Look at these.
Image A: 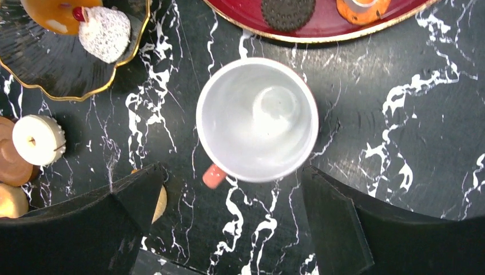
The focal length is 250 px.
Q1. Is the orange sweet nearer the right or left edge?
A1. Left.

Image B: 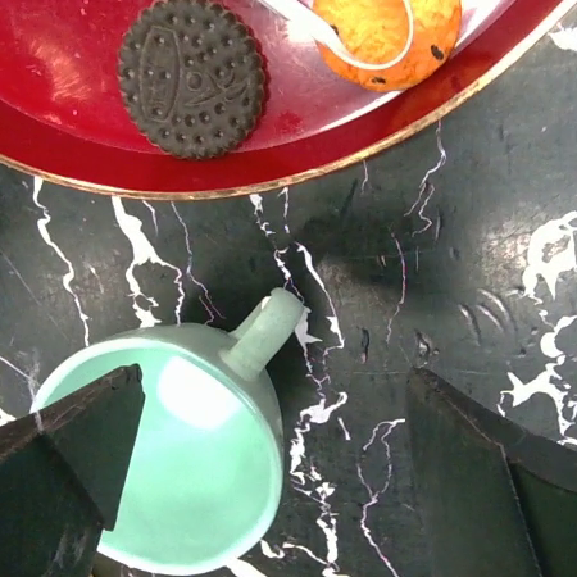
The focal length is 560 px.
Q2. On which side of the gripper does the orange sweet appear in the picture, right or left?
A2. Right.

